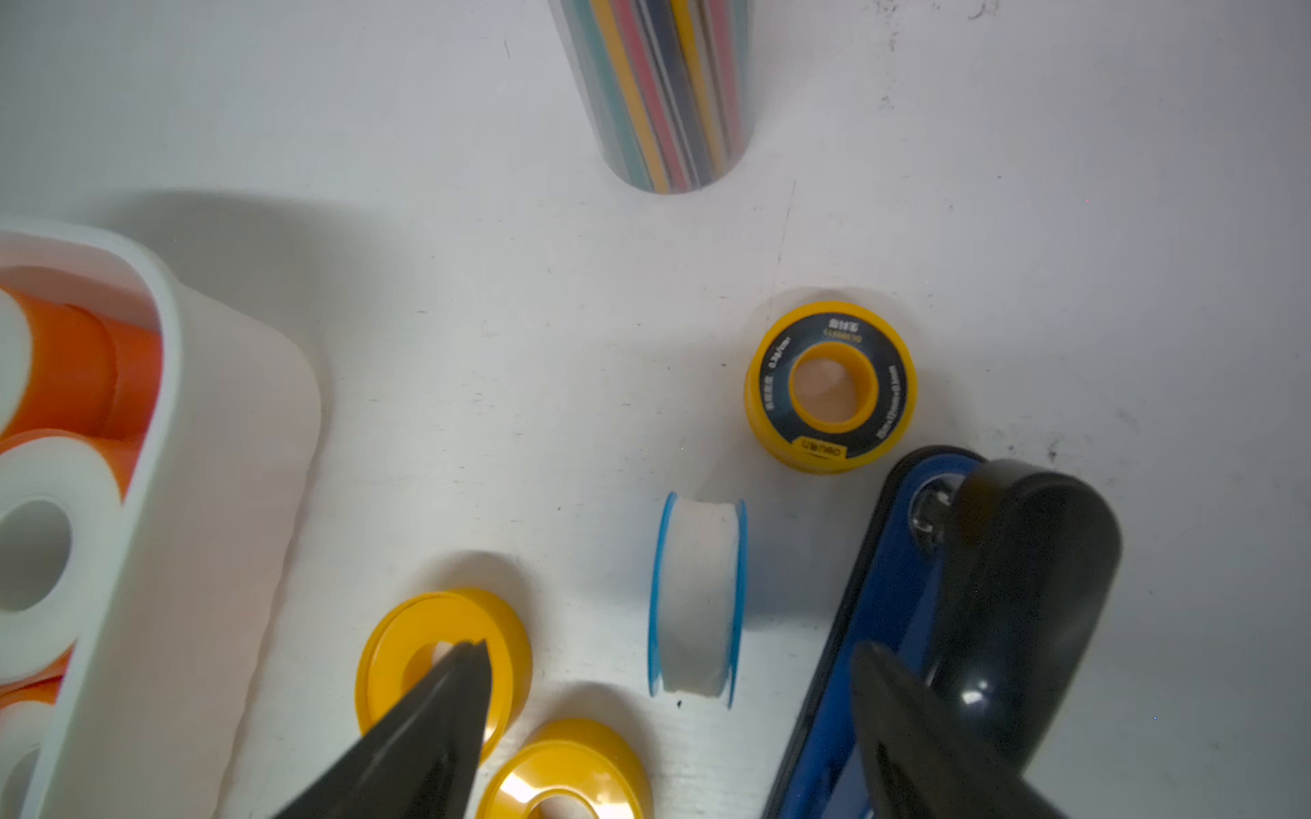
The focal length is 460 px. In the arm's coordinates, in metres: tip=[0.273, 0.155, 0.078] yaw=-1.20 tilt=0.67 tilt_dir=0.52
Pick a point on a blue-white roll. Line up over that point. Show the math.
Blue-white roll: pixel (698, 596)
Going straight down, the gripper lands at: (671, 639)
Gap right in the image ≈ 0.007 m
Gap up in the image ≈ 0.010 m
Image right, in the arm's axes = (cos(yaw), sin(yaw)) = (cos(-1.20), sin(-1.20)) = (0.362, -0.932)
Image up, in the arm's axes = (-sin(yaw), cos(yaw)) = (0.932, 0.362)
Move = gap right * image right + gap up * image up = 0.007 * (0.362, -0.932) + 0.010 * (0.932, 0.362) = (0.012, -0.003) m
Goal = tip + move = (0.273, 0.155) + (0.012, -0.003) = (0.285, 0.152) m
Distance to move = sqrt(0.012^2 + (-0.003)^2) = 0.012 m
Lined up before the move (within 0.02 m)? 0.012 < 0.02, so yes
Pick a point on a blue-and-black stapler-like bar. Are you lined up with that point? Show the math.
Blue-and-black stapler-like bar: pixel (836, 710)
Going straight down, the gripper lands at: (671, 639)
Gap right in the image ≈ 0.049 m
Gap up in the image ≈ -0.028 m
Image right, in the arm's axes = (cos(yaw), sin(yaw)) = (cos(-1.20), sin(-1.20)) = (0.362, -0.932)
Image up, in the arm's axes = (-sin(yaw), cos(yaw)) = (0.932, 0.362)
Move = gap right * image right + gap up * image up = 0.049 * (0.362, -0.932) + (-0.028) * (0.932, 0.362) = (-0.008, -0.056) m
Goal = tip + move = (0.273, 0.155) + (-0.008, -0.056) = (0.265, 0.099) m
Distance to move = sqrt((-0.008)^2 + (-0.056)^2) = 0.057 m
Lined up (within 0.02 m)? 0.057 >= 0.02, so no
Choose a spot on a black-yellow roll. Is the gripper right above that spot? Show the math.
Black-yellow roll: pixel (830, 385)
Going straight down, the gripper lands at: (671, 639)
Gap right in the image ≈ 0.054 m
Gap up in the image ≈ 0.071 m
Image right, in the arm's axes = (cos(yaw), sin(yaw)) = (cos(-1.20), sin(-1.20)) = (0.362, -0.932)
Image up, in the arm's axes = (-sin(yaw), cos(yaw)) = (0.932, 0.362)
Move = gap right * image right + gap up * image up = 0.054 * (0.362, -0.932) + 0.071 * (0.932, 0.362) = (0.086, -0.025) m
Goal = tip + move = (0.273, 0.155) + (0.086, -0.025) = (0.359, 0.130) m
Distance to move = sqrt(0.086^2 + (-0.025)^2) = 0.090 m
Lined up (within 0.02 m)? 0.090 >= 0.02, so no
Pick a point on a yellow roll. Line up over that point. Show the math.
Yellow roll: pixel (398, 659)
Going straight down, the gripper lands at: (671, 639)
Gap right in the image ≈ -0.097 m
Gap up in the image ≈ -0.018 m
Image right, in the arm's axes = (cos(yaw), sin(yaw)) = (cos(-1.20), sin(-1.20)) = (0.362, -0.932)
Image up, in the arm's axes = (-sin(yaw), cos(yaw)) = (0.932, 0.362)
Move = gap right * image right + gap up * image up = -0.097 * (0.362, -0.932) + (-0.018) * (0.932, 0.362) = (-0.052, 0.084) m
Goal = tip + move = (0.273, 0.155) + (-0.052, 0.084) = (0.221, 0.239) m
Distance to move = sqrt((-0.052)^2 + 0.084^2) = 0.099 m
Lined up before the move (within 0.02 m)? 0.099 >= 0.02, so no
